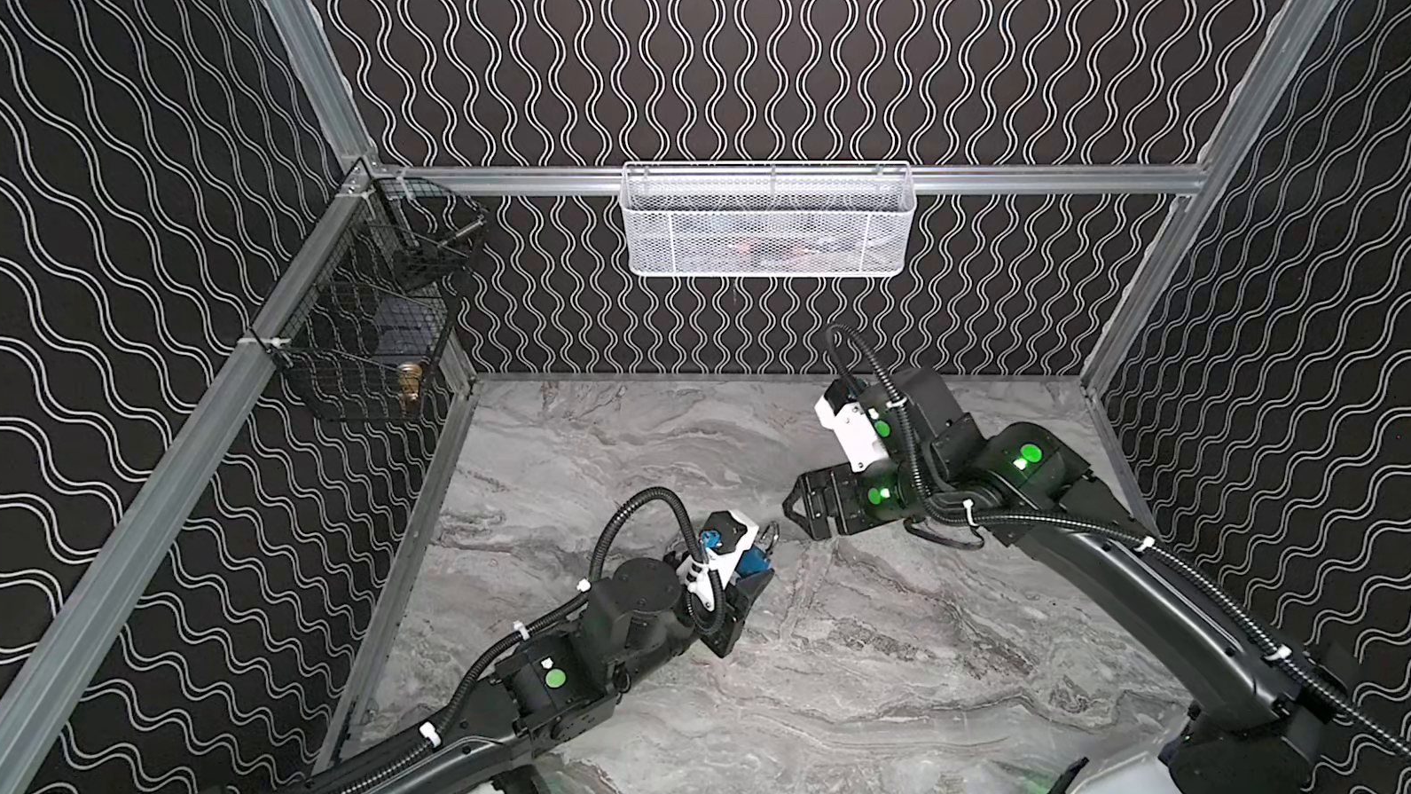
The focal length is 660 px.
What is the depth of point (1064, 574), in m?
0.476
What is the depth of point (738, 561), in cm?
61.6
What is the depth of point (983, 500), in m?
0.472
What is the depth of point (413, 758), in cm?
46.4
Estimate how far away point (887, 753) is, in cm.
82.2
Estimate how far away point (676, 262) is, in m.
0.918
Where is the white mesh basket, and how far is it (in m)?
(863, 233), 0.883 m
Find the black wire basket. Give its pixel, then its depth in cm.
(357, 338), 94.2 cm
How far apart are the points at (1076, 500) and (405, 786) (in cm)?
51.0
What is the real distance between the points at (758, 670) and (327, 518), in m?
0.600
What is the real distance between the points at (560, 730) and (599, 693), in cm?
4.0
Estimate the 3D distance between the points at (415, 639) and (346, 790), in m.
0.511
